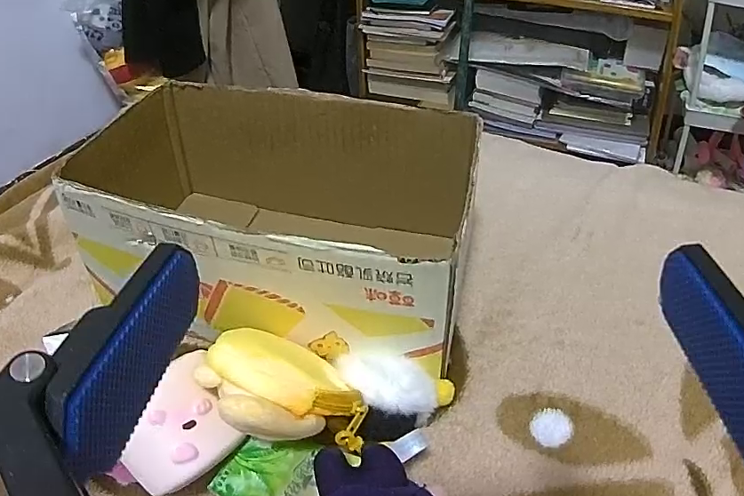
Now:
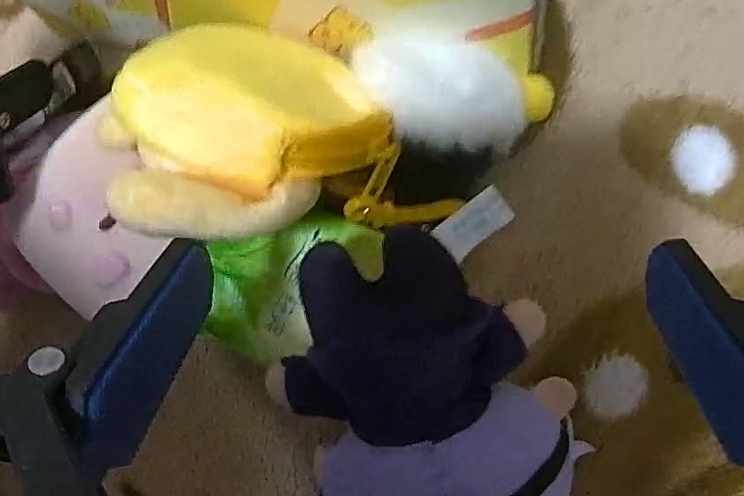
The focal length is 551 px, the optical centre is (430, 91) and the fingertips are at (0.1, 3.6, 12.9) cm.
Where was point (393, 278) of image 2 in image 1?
[366, 465]
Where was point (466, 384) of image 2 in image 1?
out of view
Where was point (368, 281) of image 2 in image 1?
[352, 466]
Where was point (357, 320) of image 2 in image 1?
[348, 482]
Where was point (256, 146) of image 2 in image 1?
[304, 393]
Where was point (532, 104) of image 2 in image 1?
[441, 395]
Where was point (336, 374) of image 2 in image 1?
out of view
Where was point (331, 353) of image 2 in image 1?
out of view
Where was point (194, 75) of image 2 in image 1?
[266, 354]
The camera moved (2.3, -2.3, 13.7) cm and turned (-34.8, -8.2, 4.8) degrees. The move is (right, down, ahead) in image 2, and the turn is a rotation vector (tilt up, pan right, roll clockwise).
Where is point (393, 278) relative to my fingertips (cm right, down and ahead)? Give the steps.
Same point in image 1: (366, 465)
Lens distortion: too large to triangulate
Depth by eye ≈ 12.5 cm
Right of the camera ≈ -0.9 cm
Down from the camera ≈ 4.4 cm
From the fingertips = (right, down, depth) - fingertips = (-0.9, 4.4, 12.5) - (0.1, 3.6, 12.9) = (-1.0, 0.8, -0.4) cm
Would the fingertips close on that exact spot? yes
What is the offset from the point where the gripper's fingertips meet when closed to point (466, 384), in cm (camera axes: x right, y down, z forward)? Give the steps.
Same point in image 1: out of view, so can't triangulate
Depth by eye ≈ 11.6 cm
Right of the camera ≈ 0.8 cm
Down from the camera ≈ 6.9 cm
From the fingertips = (right, down, depth) - fingertips = (0.8, 6.9, 11.6) - (0.1, 3.6, 12.9) = (0.7, 3.3, -1.3) cm
Would the fingertips close on that exact spot? no
